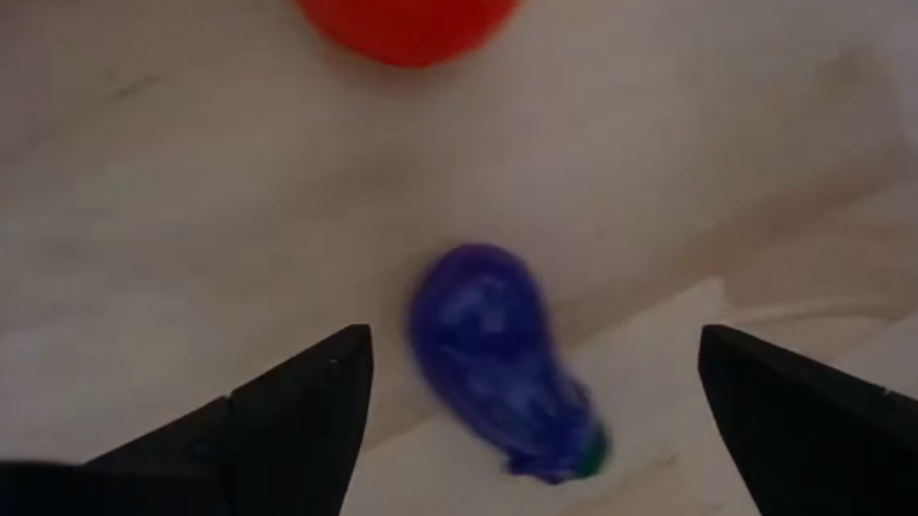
Prompt: Would a ruler show the purple eggplant at pixel x=503, y=358 as wider than 3in? Yes or no?
Response: no

